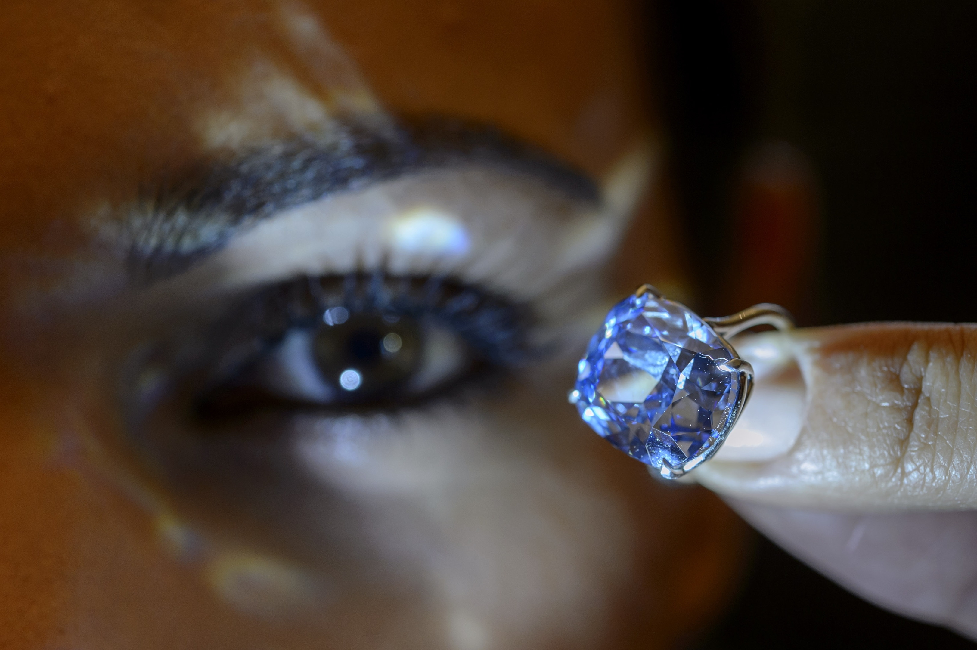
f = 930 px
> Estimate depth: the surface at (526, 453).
109 mm
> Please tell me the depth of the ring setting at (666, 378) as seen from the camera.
80 mm
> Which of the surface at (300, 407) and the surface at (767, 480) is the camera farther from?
the surface at (300, 407)
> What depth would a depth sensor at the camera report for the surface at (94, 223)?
85 mm
